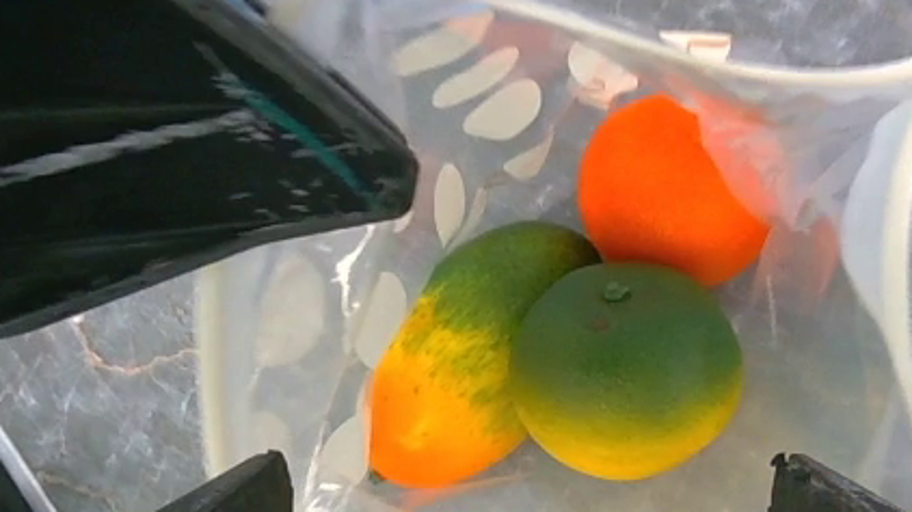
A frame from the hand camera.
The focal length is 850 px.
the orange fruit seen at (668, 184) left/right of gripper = right
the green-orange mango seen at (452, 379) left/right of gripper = left
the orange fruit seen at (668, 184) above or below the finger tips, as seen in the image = above
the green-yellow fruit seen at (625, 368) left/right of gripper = right
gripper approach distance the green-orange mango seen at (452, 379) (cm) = 10.4
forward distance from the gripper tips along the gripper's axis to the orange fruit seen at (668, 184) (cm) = 14.2
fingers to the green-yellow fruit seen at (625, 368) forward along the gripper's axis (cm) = 8.9
